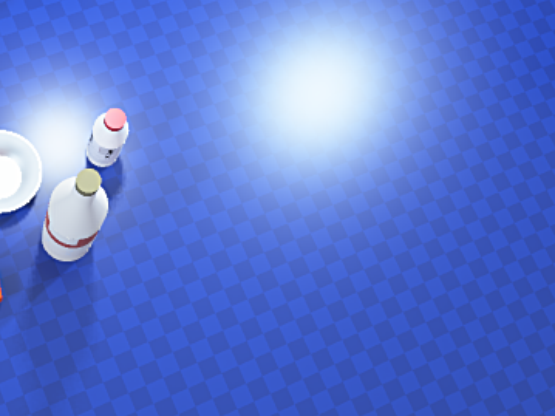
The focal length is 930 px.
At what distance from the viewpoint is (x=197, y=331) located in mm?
1380

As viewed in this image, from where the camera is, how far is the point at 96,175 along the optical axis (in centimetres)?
108.2

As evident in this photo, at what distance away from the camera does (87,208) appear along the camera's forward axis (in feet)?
3.73

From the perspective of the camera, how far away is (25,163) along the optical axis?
135.0 cm

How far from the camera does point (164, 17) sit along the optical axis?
1.49m

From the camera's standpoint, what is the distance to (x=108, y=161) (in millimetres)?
1377

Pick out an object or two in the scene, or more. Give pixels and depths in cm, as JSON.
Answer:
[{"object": "bottle", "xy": [74, 215], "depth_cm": 114.6}]

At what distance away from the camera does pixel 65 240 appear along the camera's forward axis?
4.003 feet

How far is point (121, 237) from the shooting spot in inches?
54.32
